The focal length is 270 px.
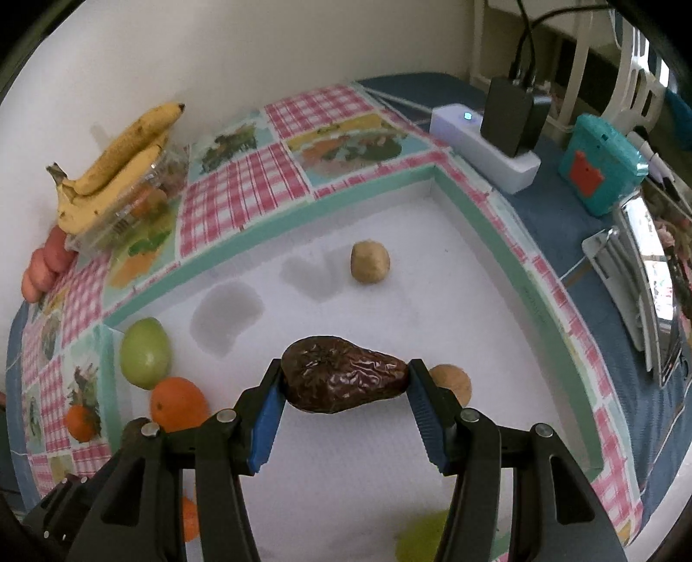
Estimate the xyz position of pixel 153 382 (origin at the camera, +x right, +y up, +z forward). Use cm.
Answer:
(-12.4, -5.5, 13.3)

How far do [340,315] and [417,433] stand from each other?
8.0 centimetres

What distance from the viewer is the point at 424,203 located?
0.586 feet

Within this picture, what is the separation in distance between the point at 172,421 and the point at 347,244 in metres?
0.15

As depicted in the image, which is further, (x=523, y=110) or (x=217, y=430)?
(x=523, y=110)

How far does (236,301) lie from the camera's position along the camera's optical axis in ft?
0.55

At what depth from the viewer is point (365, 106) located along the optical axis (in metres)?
0.26

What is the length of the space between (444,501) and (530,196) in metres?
0.24

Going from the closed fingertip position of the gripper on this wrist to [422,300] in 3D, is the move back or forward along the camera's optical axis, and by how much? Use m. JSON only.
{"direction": "forward", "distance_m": 0.023}

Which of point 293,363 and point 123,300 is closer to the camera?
point 293,363

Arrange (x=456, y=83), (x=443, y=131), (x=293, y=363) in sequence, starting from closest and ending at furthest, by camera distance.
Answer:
(x=293, y=363) → (x=443, y=131) → (x=456, y=83)

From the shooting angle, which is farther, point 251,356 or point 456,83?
point 456,83

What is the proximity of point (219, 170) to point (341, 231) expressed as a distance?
0.18 metres

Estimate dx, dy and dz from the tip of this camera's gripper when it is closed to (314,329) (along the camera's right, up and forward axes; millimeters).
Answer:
(-19, 18, 25)

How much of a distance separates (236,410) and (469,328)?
5.00 inches

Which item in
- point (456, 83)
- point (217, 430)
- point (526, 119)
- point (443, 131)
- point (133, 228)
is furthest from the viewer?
point (456, 83)

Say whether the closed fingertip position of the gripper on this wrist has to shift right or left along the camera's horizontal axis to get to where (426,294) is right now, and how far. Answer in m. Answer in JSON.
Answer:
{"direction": "right", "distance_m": 0.048}

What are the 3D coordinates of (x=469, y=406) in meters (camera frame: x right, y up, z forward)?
(0.068, -0.059, 0.125)

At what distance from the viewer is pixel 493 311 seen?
14.3 centimetres

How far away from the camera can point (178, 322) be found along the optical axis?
6.62 inches

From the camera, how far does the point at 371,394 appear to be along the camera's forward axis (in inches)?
4.14

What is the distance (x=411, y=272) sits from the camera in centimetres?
16.0

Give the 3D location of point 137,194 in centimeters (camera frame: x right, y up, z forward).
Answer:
(-21.4, 10.6, 19.6)

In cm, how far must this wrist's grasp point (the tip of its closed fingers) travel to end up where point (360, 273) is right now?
5.5

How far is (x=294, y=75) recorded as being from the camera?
0.28m

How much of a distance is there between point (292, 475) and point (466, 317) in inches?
5.30

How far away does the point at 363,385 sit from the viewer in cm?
10.4
